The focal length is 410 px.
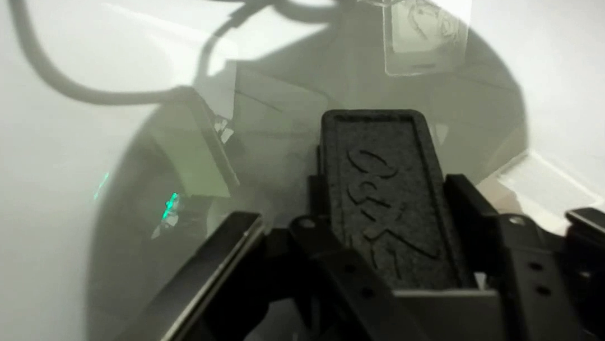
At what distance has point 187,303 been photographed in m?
0.090

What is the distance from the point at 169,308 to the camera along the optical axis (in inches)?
3.50

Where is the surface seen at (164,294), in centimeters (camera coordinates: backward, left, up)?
(-9.3, 3.0, -2.7)

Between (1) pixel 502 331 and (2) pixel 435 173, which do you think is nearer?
(1) pixel 502 331

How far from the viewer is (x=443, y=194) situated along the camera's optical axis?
16.1 centimetres

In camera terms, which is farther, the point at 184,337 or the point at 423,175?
the point at 423,175

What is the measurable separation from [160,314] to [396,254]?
79 millimetres

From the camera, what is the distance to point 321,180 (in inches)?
6.14

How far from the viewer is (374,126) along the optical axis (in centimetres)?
18.2

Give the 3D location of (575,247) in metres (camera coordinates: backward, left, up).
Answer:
(-0.115, -0.078, -0.022)

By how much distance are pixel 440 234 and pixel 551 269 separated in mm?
50

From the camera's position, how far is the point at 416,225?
14.6 centimetres

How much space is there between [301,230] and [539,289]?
61 mm

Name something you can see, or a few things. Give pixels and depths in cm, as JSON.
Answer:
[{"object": "dark grey felt eraser", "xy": [379, 171], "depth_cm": 16.4}]

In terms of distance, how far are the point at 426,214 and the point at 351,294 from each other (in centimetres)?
7.3

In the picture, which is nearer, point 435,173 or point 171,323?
point 171,323

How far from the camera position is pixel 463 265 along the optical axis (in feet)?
0.441

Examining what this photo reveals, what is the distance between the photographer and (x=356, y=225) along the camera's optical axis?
146mm
